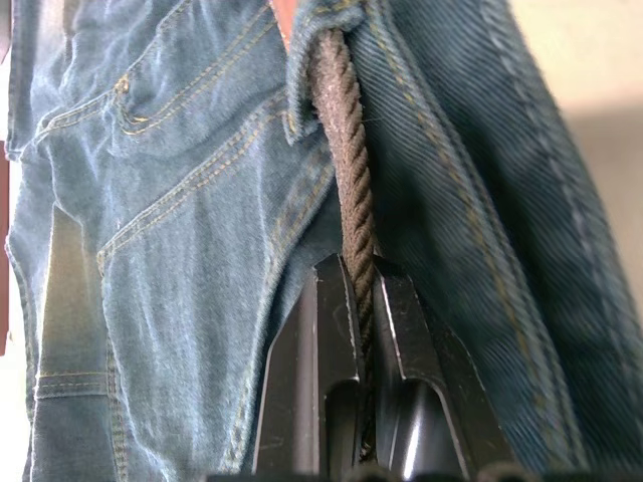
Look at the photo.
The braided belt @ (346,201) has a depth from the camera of 8.4 centimetres.
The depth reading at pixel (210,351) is 16.4 centimetres.
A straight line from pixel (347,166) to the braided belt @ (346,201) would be 0.8 centimetres long.
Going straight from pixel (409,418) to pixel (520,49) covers 7.4 centimetres.
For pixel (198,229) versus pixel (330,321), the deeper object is pixel (198,229).
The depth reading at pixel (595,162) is 7.5 centimetres.
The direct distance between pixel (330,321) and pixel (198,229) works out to 12.4 centimetres.
